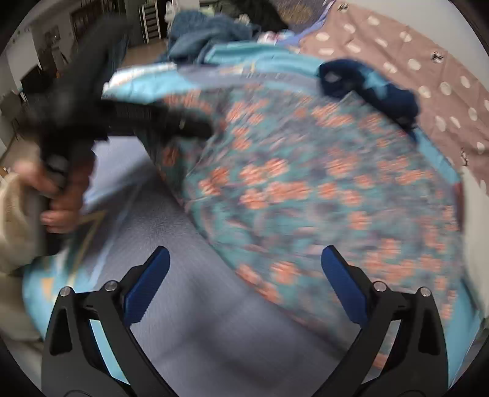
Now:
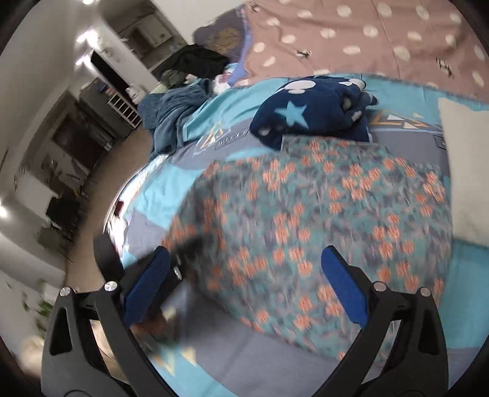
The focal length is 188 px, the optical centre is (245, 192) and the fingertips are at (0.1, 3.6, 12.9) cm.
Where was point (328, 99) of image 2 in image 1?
[406, 94]
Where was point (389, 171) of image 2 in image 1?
[427, 181]
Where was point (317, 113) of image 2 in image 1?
[397, 96]
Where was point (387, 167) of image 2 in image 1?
[427, 177]
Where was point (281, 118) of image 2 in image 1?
[358, 77]
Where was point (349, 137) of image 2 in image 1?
[408, 133]
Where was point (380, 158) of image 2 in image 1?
[425, 166]
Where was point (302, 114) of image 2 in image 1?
[384, 86]
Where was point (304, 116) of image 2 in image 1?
[386, 88]
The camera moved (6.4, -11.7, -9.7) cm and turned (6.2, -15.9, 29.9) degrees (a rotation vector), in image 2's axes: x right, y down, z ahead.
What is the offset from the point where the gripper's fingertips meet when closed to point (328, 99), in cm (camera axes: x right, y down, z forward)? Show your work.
Match in image 1: (406, 94)
Lens distortion: too large to triangulate
Estimated depth ~ 22.7 cm
Right of the camera ~ 11.9 cm
Down from the camera ~ -13.3 cm
Offset = (right, down, depth) - fingertips = (11.9, -13.3, 22.7) - (0.1, 3.6, 12.9) = (11.8, -16.9, 9.8) cm
If I closed now, would that point be between the fingertips? no
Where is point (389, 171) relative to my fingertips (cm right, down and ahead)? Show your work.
Match in image 1: (427, 181)
Lens distortion: too large to triangulate
Estimated depth ~ 21.1 cm
Right of the camera ~ 20.9 cm
Down from the camera ~ -3.1 cm
Offset = (right, down, depth) - fingertips = (20.9, -3.1, 21.1) - (0.1, 3.6, 12.9) = (20.8, -6.7, 8.2) cm
If I closed now, would that point be between the fingertips? no
